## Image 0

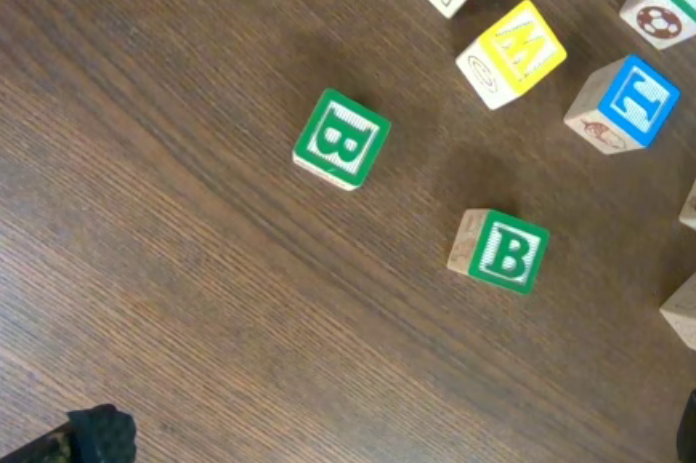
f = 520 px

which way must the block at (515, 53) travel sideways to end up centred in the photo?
left
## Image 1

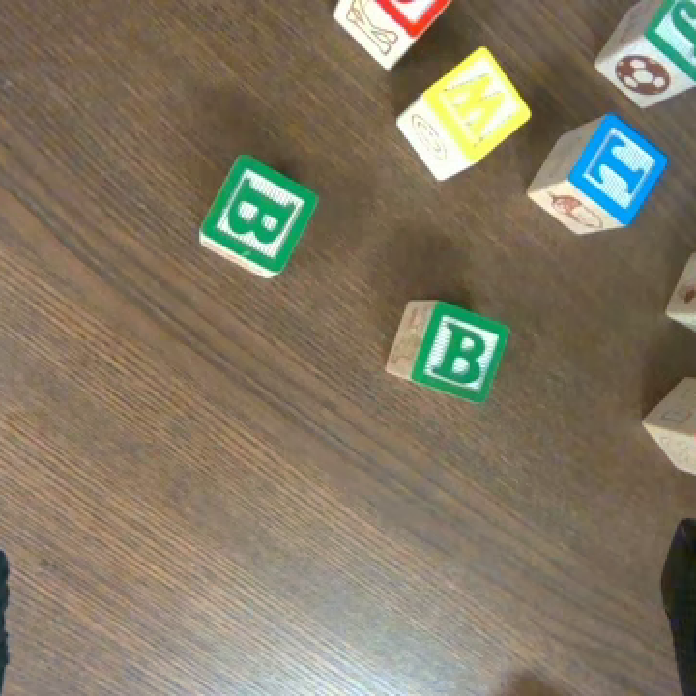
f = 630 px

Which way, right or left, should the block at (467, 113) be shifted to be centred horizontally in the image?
left
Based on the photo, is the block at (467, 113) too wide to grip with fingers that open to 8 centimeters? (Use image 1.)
no
